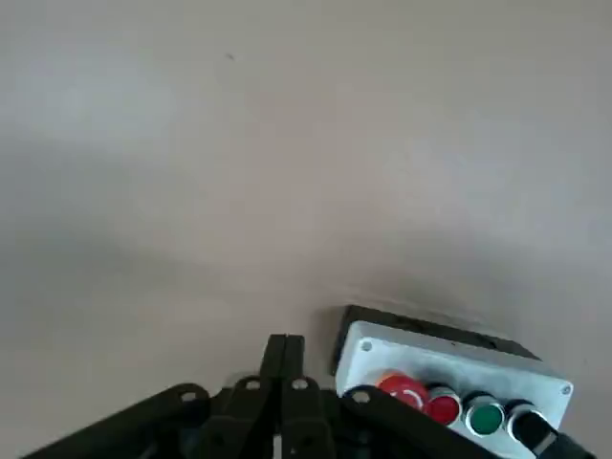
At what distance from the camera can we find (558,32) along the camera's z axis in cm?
29.7

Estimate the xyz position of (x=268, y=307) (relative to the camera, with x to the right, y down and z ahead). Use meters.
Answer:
(-0.034, 0.063, 0.320)

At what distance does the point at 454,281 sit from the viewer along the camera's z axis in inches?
12.81

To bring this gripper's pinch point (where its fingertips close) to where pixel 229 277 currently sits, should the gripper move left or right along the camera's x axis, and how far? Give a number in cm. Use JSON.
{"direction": "left", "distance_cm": 5.8}

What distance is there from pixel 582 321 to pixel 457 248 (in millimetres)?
142

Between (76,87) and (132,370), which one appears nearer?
(76,87)

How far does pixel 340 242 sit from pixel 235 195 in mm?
96

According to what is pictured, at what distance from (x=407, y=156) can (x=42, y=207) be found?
0.300m

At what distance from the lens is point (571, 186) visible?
31.8 cm

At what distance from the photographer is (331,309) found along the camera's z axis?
1.060 ft

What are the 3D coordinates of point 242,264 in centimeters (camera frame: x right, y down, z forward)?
(-5.5, 2.5, 31.3)

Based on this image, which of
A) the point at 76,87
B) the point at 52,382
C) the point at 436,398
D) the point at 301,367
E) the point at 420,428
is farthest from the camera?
the point at 52,382

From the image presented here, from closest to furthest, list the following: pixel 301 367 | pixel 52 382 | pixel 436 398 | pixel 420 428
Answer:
pixel 420 428 → pixel 301 367 → pixel 436 398 → pixel 52 382

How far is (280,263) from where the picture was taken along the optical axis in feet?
1.032

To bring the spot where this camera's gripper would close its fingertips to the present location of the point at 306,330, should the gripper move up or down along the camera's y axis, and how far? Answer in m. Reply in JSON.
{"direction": "down", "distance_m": 0.033}

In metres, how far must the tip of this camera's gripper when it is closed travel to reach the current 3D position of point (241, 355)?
0.184

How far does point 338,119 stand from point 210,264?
0.160 metres

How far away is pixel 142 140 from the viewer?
0.293 meters

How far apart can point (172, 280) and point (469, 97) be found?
0.949 ft

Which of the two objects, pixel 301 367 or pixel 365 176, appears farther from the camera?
pixel 365 176

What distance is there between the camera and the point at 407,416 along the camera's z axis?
0.307ft

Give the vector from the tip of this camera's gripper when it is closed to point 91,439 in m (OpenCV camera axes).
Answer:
(-0.042, -0.003, -0.071)

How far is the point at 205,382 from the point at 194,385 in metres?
0.240

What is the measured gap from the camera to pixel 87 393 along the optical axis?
32.2 centimetres

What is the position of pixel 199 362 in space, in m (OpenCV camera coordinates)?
(-0.095, 0.112, 0.324)

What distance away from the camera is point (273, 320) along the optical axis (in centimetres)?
32.2
